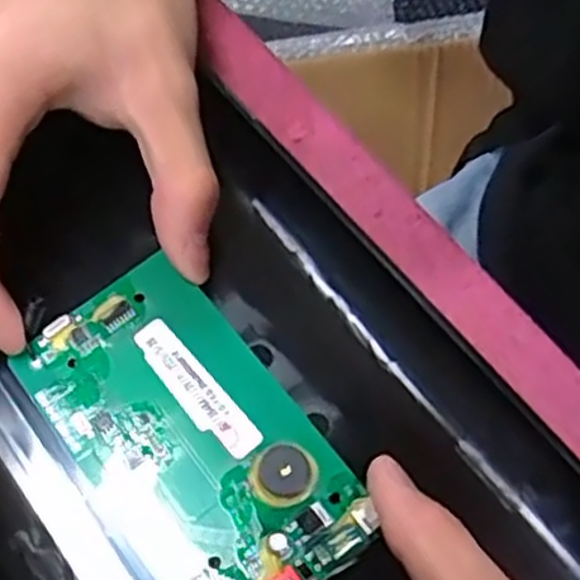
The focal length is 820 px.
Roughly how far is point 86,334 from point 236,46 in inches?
4.92

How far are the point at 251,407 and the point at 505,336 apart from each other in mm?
82

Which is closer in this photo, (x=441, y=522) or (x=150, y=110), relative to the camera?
(x=441, y=522)

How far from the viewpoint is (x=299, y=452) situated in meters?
0.225

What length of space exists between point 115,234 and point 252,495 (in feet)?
0.397

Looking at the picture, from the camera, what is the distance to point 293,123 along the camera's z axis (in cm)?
28.9

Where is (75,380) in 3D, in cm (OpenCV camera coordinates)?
(-6.4, 2.7, 23.8)

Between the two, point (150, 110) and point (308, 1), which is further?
point (308, 1)

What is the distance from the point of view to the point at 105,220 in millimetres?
298

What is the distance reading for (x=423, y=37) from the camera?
71.6 cm

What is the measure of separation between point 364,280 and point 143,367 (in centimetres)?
7.3

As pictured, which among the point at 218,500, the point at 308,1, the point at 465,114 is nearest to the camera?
the point at 218,500

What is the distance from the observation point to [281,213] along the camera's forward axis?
267 millimetres

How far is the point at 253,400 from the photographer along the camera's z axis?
238 millimetres

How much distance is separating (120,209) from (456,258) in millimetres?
122

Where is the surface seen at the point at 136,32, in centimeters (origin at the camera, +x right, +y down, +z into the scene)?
(-4.5, -7.4, 23.6)

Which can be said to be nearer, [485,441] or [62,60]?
[62,60]

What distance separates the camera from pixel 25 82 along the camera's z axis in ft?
0.702

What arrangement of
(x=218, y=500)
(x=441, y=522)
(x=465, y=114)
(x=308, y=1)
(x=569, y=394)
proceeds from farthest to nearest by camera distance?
(x=308, y=1), (x=465, y=114), (x=569, y=394), (x=218, y=500), (x=441, y=522)

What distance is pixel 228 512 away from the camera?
223mm

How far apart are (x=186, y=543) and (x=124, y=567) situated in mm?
18

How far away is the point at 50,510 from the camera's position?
0.738ft

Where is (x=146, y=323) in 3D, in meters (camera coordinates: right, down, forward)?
(-0.044, 0.010, 0.245)
